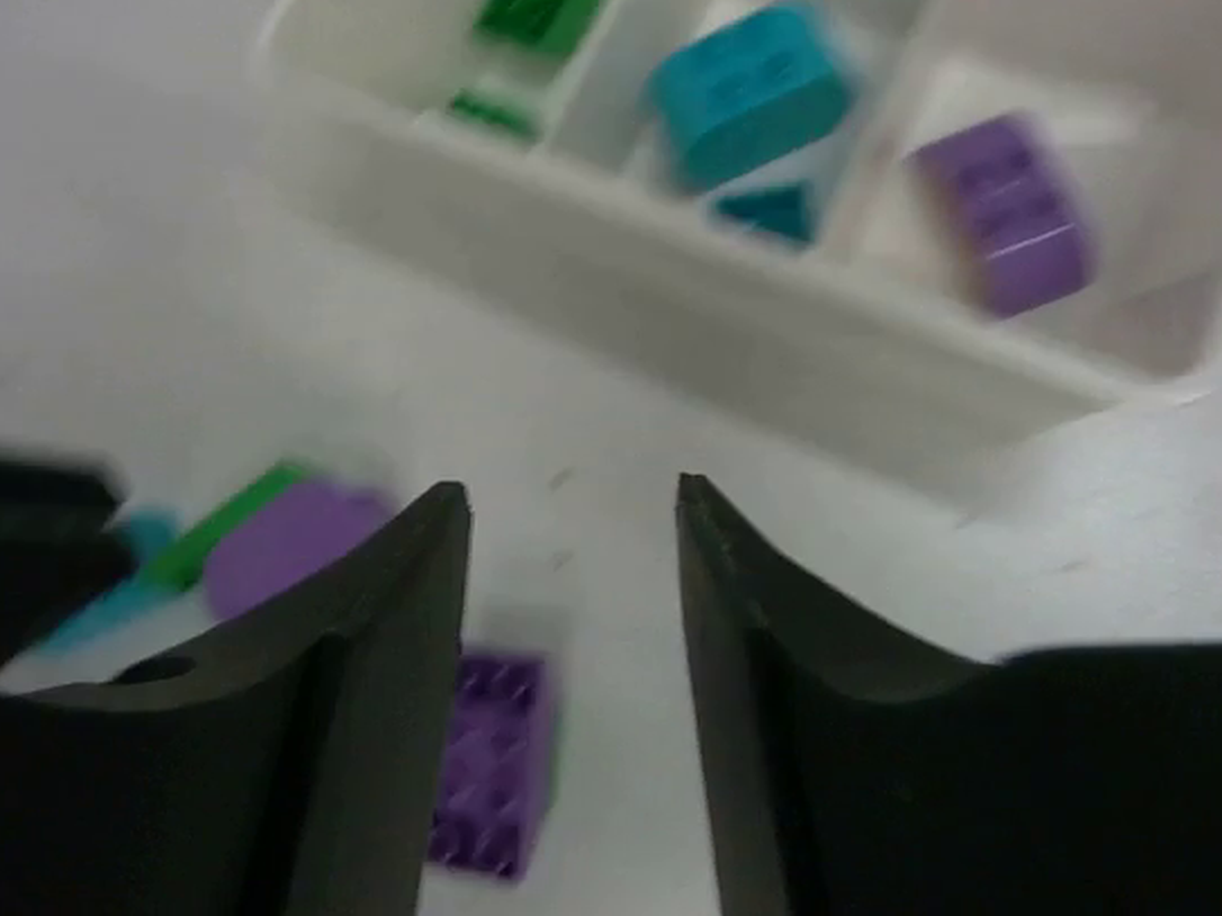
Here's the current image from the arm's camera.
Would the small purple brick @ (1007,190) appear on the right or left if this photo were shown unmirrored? right
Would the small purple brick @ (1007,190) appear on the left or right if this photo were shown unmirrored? right
